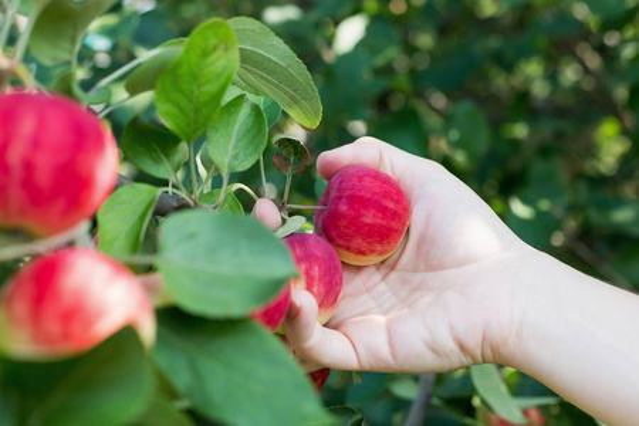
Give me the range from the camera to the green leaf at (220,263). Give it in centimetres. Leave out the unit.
38.4
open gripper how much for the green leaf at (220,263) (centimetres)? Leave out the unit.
4.1
